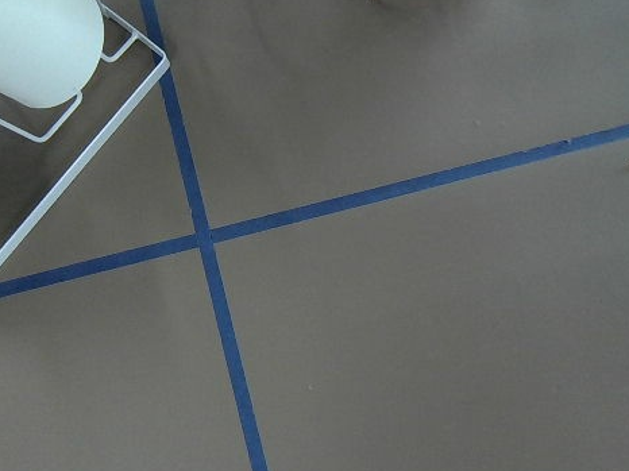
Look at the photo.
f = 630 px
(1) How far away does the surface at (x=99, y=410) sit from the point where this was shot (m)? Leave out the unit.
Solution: 0.413
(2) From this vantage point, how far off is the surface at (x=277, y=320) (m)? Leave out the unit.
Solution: 0.424
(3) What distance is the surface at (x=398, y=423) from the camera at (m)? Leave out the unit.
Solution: 0.418
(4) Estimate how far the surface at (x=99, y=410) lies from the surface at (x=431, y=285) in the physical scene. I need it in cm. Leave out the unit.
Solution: 23.6
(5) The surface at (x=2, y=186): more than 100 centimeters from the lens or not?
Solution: no
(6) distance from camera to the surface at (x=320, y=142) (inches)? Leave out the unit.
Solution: 17.4
